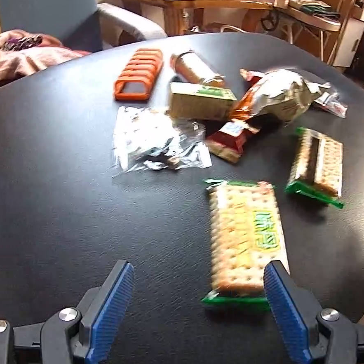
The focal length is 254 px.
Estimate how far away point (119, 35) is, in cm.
109.8
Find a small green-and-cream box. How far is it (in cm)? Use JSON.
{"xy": [200, 103], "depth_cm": 26.4}
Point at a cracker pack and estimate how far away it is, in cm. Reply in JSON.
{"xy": [245, 238], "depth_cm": 17.3}
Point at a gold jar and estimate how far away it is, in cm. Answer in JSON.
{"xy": [196, 68], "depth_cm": 30.6}
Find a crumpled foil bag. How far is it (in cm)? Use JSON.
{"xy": [280, 96], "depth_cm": 24.4}
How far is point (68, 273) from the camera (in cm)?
17.1
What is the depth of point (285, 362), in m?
0.144
